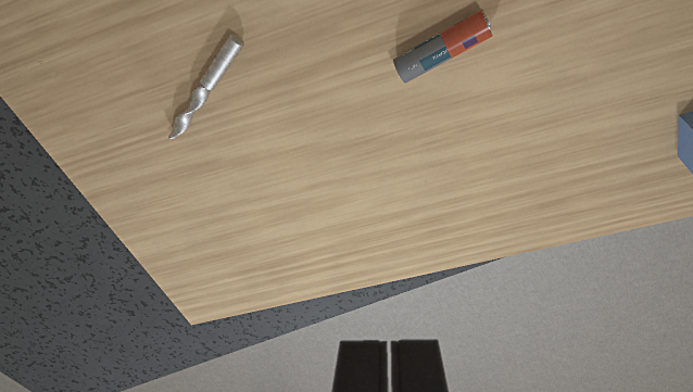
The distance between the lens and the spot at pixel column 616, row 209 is 41 centimeters.
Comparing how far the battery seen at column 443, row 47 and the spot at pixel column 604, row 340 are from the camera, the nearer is the battery seen at column 443, row 47.
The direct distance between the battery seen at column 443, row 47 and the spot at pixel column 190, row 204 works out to 25 centimeters.
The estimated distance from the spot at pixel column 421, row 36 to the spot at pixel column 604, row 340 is 132 centimeters.
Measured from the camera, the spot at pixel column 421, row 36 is 35 centimeters away.
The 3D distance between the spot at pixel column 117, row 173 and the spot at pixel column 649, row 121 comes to 42 centimeters.
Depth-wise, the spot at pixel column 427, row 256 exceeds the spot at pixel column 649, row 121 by 9 centimeters.
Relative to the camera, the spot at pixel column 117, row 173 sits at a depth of 44 centimeters.
